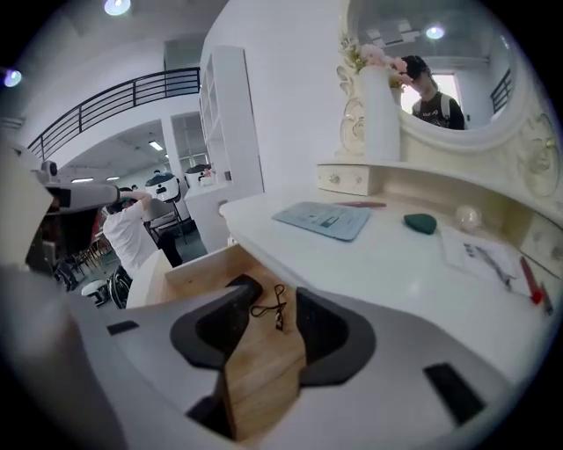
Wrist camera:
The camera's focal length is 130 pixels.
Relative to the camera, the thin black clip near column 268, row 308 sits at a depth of 22.1 centimetres.
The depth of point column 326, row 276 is 11.5 centimetres.
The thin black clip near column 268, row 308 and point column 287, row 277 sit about 13.9 centimetres from each other.
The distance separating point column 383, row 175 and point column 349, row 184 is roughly 11.3 centimetres.
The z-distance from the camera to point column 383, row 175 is 30.1 centimetres.
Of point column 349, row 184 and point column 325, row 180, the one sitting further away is point column 325, row 180.
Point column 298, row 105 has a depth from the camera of 47.5 centimetres.
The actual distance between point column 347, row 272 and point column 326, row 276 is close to 2.1 centimetres.
